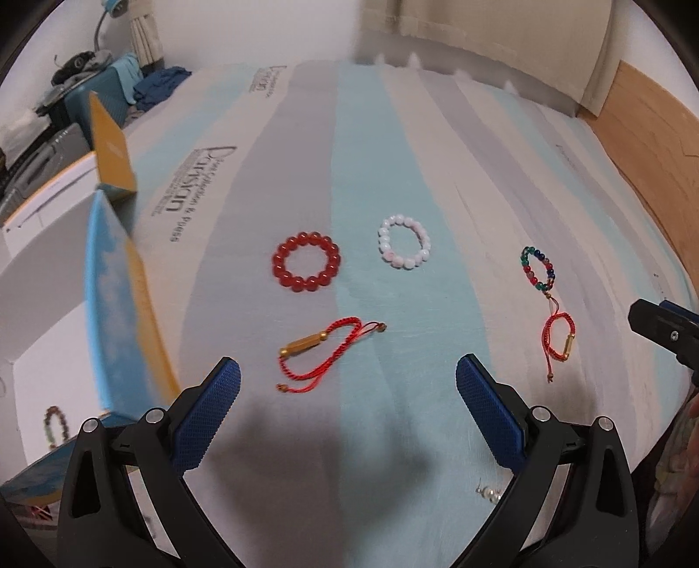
### How far does the spot at x=451, y=487 lie from the point of view of this shot, in metres?
0.167 metres

### Checking: how far is the spot at x=262, y=403 from the spot at x=555, y=183, in metres?
0.718 metres

### How distant is the spot at x=275, y=88 from the spot at x=402, y=500, in metres?
0.935 metres

### What's the camera's distance to the spot at x=264, y=438, in metres?
0.183 metres

### Checking: how far is the spot at x=264, y=438 from the spot at x=451, y=487, in metres?
0.163 metres

### I'd like to know which is nearer the camera: the spot at x=262, y=403 or the spot at x=275, y=88.
the spot at x=262, y=403

### What's the camera's distance to the spot at x=555, y=183, in metres?
0.466 metres

### Looking at this photo, is the spot at x=334, y=132 or the spot at x=402, y=500 farther from where the picture was taken?
the spot at x=334, y=132

